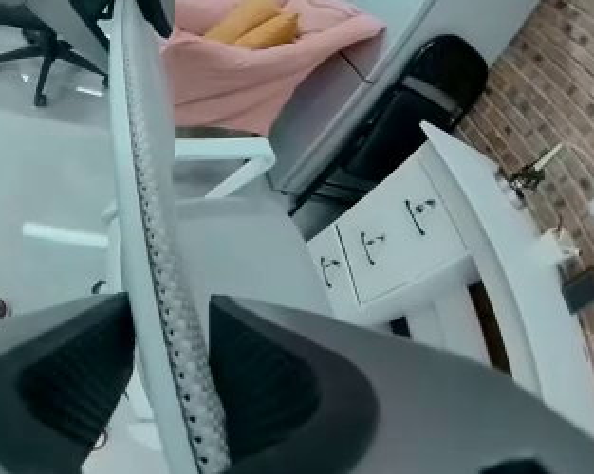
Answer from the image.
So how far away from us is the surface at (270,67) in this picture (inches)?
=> About 31.9 inches from the camera.
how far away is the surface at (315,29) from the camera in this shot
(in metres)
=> Close to 0.911 metres.
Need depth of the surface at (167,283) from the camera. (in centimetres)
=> 9.6 centimetres from the camera.
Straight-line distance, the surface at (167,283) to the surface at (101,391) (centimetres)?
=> roughly 4.5 centimetres
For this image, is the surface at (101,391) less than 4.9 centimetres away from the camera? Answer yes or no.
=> No
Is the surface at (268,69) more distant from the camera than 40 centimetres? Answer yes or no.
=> Yes
